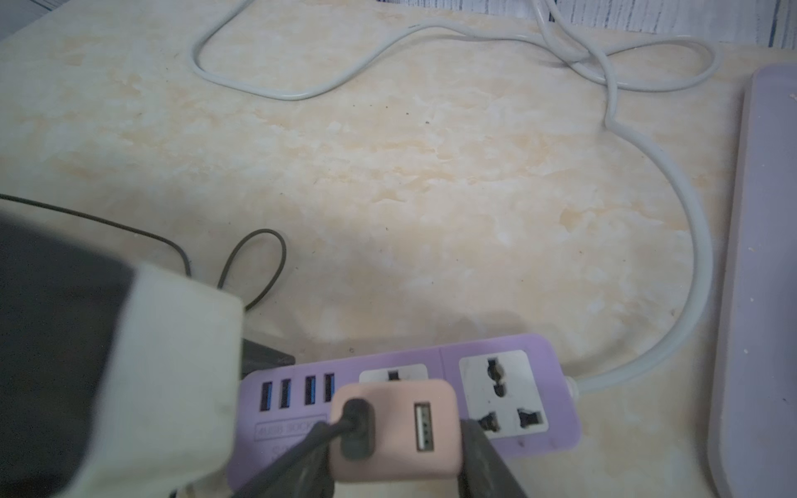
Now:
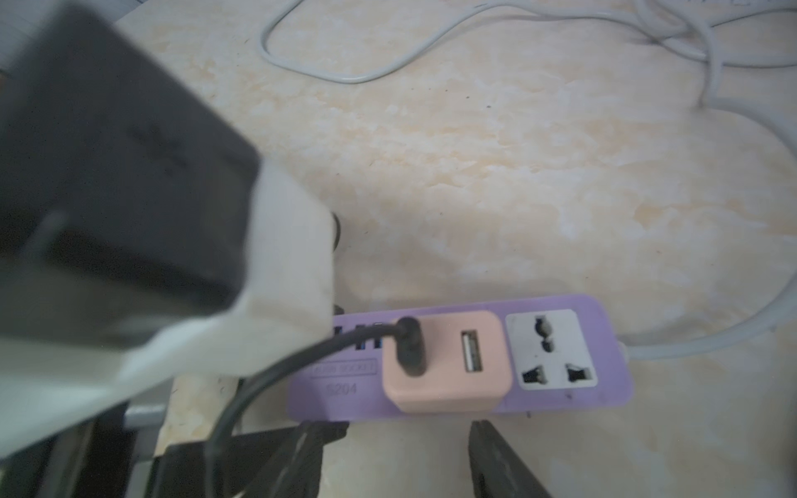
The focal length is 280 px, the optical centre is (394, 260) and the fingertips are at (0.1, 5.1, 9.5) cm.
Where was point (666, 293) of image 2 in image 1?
[589, 289]
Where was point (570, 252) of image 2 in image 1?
[506, 259]
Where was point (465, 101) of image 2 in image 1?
[405, 117]
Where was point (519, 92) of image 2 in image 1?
[454, 108]
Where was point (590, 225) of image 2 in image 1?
[522, 232]
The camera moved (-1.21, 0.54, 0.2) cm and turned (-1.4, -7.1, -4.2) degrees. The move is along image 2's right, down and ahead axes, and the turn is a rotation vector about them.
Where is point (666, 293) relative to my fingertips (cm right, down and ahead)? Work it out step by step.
Match in image 1: (589, 289)
Lens distortion: small
With the camera's turn undone = (589, 289) rotated by (1.4, 7.1, 4.2) degrees = (642, 302)
Disparity in x = 642 - 666 = -24 px
Pixels from centre = 642 - 394 = 248 px
Depth = (focal length * move right - pixels from centre * move ahead) / disparity = (280 * (-1.21) - 248 * 0.2) / (-24) = (-338.8 - 49.6) / (-24) = -388.4 / (-24) = 16.2 cm
Right of the camera ~ 15.8 cm
Down from the camera ~ 1.7 cm
Offset = (right, down, depth) - fingertips = (15.8, 1.7, 16.2) - (0.1, 5.1, 9.5) = (15.7, -3.4, 6.7) cm
Between the fingers? no
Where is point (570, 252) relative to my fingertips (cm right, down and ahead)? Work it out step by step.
Match in image 1: (506, 259)
Lens distortion: small
With the camera's turn undone = (506, 259) rotated by (1.4, 7.1, 4.2) degrees = (549, 262)
Disparity in x = 549 - 570 = -21 px
Pixels from centre = 549 - 394 = 155 px
Depth = (focal length * move right - pixels from centre * move ahead) / disparity = (280 * (-1.21) - 155 * 0.2) / (-21) = (-338.8 - 31) / (-21) = -369.8 / (-21) = 17.6 cm
Right of the camera = (x - centre x) * depth / focal length = (570 - 394) * 17.6 / 280 = 11.1 cm
Down from the camera = (y - centre y) * depth / focal length = (252 - 260) * 17.6 / 280 = -0.5 cm
Offset = (right, down, depth) - fingertips = (11.1, -0.5, 17.6) - (0.1, 5.1, 9.5) = (11.0, -5.6, 8.1) cm
Between the fingers? no
